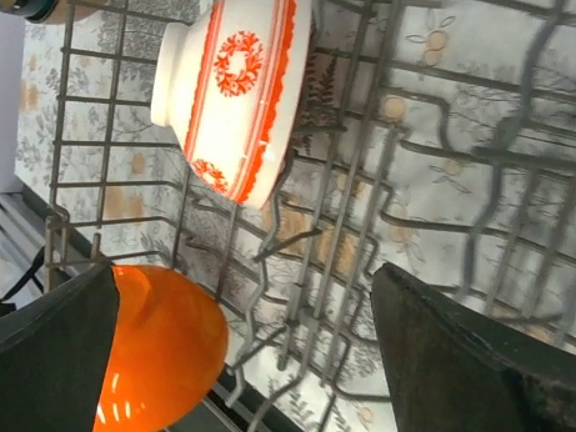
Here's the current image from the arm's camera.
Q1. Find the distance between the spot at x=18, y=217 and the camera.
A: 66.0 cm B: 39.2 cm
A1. A

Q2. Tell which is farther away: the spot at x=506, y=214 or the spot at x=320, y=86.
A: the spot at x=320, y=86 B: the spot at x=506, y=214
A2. A

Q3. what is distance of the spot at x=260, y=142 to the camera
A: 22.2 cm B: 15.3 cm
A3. A

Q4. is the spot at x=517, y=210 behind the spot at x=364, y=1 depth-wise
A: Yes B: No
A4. B

